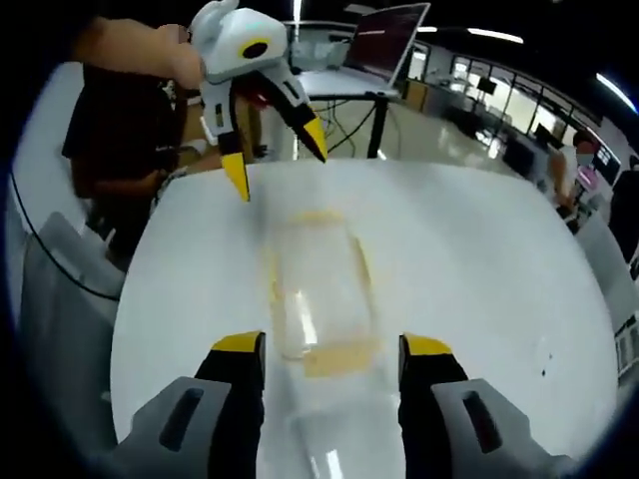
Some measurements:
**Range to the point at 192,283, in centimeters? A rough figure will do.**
22 centimeters

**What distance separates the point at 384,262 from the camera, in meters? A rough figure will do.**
0.25 meters

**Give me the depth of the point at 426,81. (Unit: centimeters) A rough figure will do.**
346 centimeters

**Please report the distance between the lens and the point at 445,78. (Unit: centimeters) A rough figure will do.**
315 centimeters

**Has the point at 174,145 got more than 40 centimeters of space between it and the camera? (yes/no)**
Yes

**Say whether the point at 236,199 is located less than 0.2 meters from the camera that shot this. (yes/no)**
No

